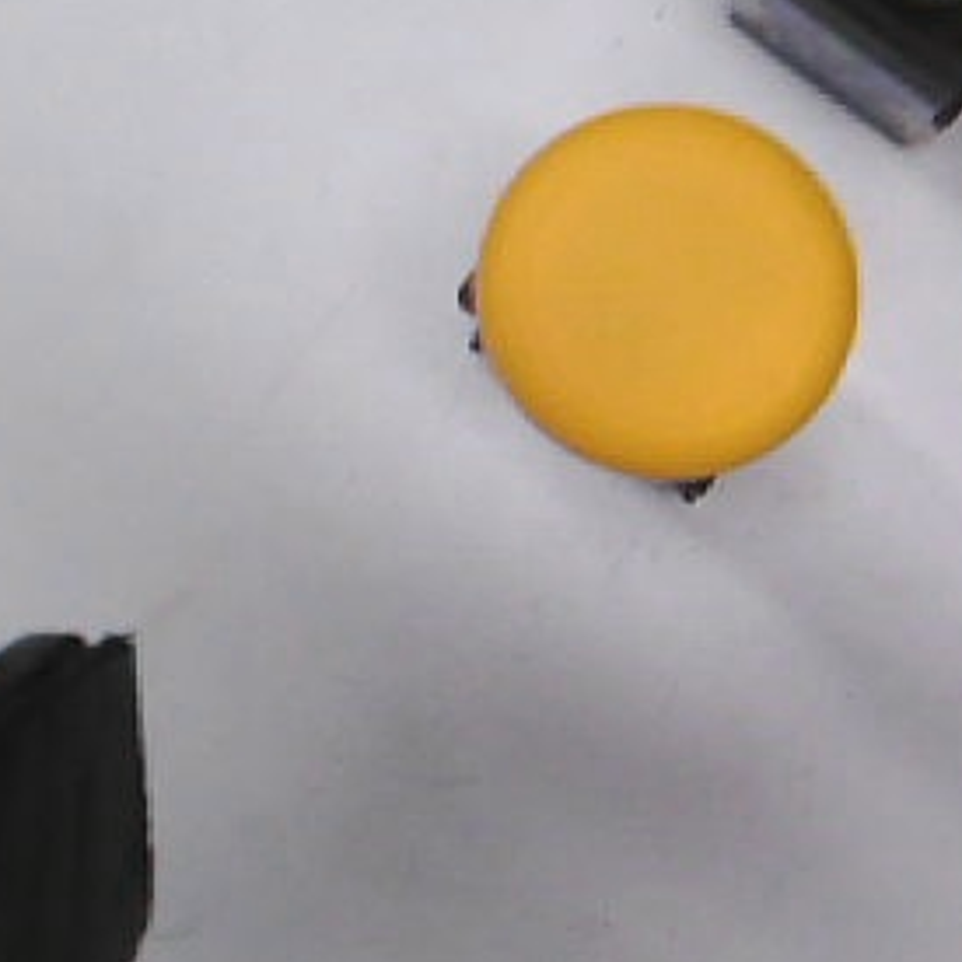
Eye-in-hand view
1. Find the true width of the yellow button at <669, 285>. In m, please. Round it.
Roughly 0.04 meters.
2. Which of the white tabletop at <145, 215> and the yellow button at <669, 285> is at the front, depth-wise?
The yellow button.
